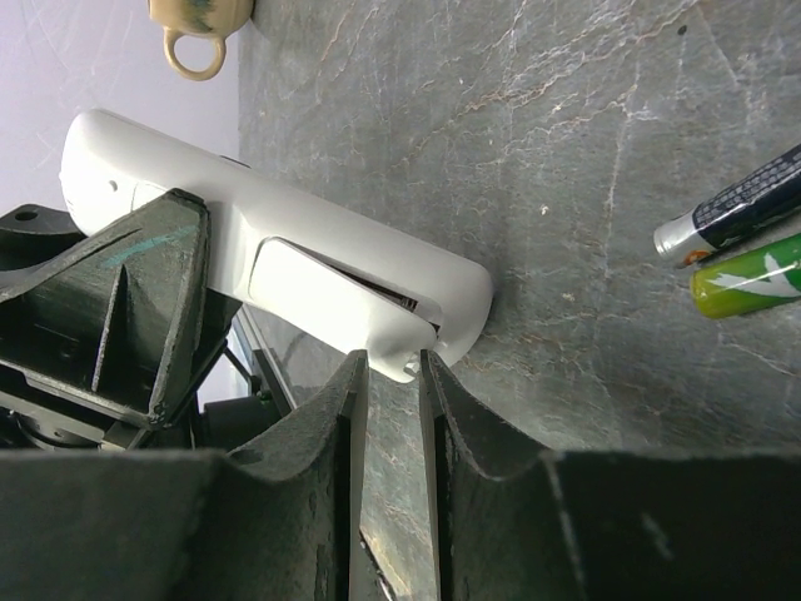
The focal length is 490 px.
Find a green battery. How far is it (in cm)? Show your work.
Location: (757, 281)
Endpoints: (742, 254), (760, 309)
Span in the image = sqrt((760 - 742)**2 + (309 - 254)**2) = 58 px
Physical span ~ 1.0 cm
Depth = focal length * physical span / span in the image = 490 * 1.0 / 58 = 8.4 cm
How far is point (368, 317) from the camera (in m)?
0.14
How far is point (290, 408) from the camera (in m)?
0.43
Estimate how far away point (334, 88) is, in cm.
28.1
